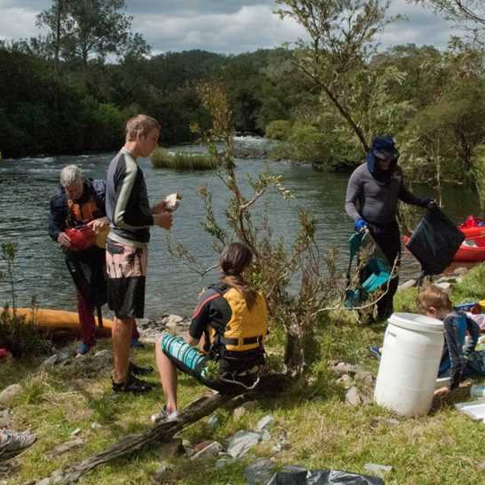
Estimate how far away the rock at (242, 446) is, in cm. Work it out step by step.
Edge pixels: (229, 455), (259, 432)
Physical span ≈ 22.9 cm
Span in the image = √((259 − 229)² + (455 − 432)²) = 38 px
Focal length ≈ 640 px
Depth = focal length × physical span / span in the image = 640 × 22.9 / 38 = 385.7 cm
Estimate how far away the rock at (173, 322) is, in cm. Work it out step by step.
Edge pixels: (162, 323), (184, 319)
Physical span ≈ 32.0 cm
Span in the image = √((184 − 162)² + (323 − 319)²) = 22 px
Depth = focal length × physical span / span in the image = 640 × 32.0 / 22 = 930.9 cm
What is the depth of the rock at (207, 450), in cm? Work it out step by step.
Edge pixels: (192, 460), (221, 443)
Physical span ≈ 19.8 cm
Span in the image = √((221 − 192)² + (460 − 443)²) = 34 px
Depth = focal length × physical span / span in the image = 640 × 19.8 / 34 = 372.7 cm
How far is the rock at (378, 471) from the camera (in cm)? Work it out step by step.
Edge pixels: (364, 467), (391, 471)
Physical span ≈ 14.6 cm
Span in the image = √((391 − 364)² + (471 − 467)²) = 27 px
Depth = focal length × physical span / span in the image = 640 × 14.6 / 27 = 346.1 cm
